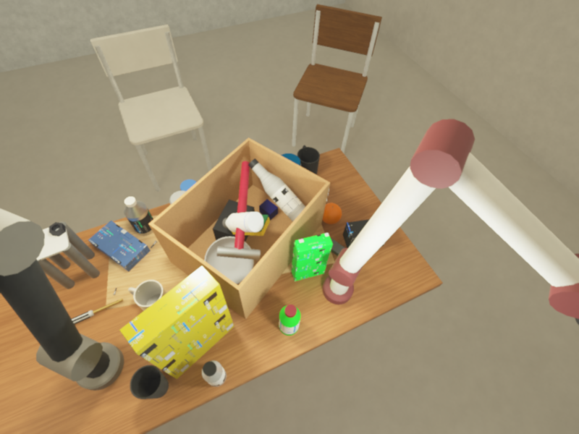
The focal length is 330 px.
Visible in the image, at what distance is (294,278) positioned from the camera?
1008 mm

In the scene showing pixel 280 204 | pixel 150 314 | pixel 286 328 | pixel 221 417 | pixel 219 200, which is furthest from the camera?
pixel 221 417

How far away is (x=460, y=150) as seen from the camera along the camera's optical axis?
442 mm

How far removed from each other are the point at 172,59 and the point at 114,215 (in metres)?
1.05

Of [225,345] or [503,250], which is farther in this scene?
[503,250]

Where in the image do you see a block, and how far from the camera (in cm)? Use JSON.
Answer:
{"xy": [268, 209], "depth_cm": 110.6}

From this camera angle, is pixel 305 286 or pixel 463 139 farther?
pixel 305 286

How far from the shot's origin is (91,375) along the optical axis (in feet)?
2.60

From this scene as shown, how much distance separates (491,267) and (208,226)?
71.51 inches

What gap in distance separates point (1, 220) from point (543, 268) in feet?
2.55

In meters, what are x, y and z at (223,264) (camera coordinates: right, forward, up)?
(-0.202, 1.013, -0.144)

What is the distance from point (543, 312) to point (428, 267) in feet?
4.53

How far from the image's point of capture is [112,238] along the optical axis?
3.375ft

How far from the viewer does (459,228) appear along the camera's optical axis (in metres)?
2.21

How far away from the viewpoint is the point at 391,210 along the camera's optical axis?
1.913ft

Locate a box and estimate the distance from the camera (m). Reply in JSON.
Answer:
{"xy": [310, 256], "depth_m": 0.897}

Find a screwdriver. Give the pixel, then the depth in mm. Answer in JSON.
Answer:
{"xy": [92, 312], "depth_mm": 920}

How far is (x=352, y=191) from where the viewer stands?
1.22 metres

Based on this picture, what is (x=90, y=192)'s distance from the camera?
89.22 inches

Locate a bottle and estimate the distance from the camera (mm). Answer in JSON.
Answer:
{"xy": [213, 373], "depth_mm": 752}

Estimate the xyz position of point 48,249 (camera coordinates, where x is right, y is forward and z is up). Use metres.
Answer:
(-0.615, 0.849, -0.084)
